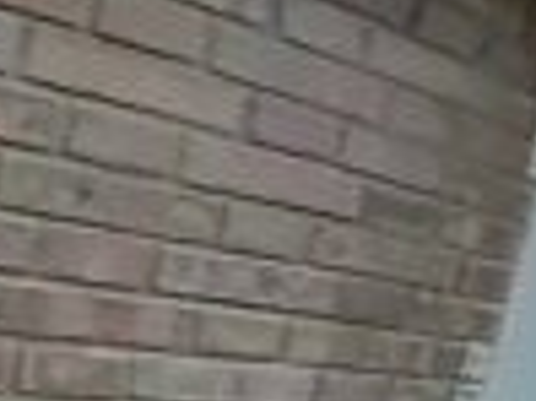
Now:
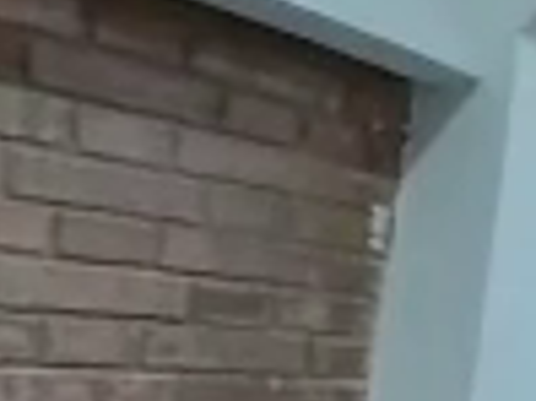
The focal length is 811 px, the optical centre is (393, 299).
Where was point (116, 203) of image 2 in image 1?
[307, 93]
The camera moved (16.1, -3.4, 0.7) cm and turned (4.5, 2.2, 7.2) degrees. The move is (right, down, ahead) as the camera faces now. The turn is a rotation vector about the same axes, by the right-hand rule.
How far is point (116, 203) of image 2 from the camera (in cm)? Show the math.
Match in image 1: (307, 93)
Lens distortion: too large to triangulate
Depth by eye ≈ 89.0 cm
